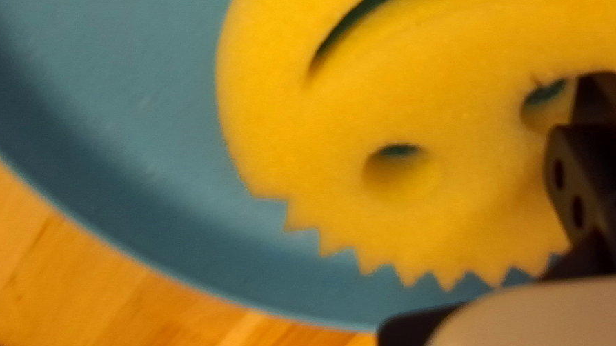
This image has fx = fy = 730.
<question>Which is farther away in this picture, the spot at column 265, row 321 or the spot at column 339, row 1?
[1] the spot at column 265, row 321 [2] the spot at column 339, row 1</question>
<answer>[1]</answer>
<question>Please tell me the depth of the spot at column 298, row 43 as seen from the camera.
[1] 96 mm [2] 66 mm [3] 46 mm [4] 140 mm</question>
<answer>[4]</answer>
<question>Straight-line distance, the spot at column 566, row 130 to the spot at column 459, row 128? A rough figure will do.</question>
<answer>22 mm</answer>
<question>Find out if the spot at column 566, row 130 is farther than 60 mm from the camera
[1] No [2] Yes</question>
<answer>[2]</answer>
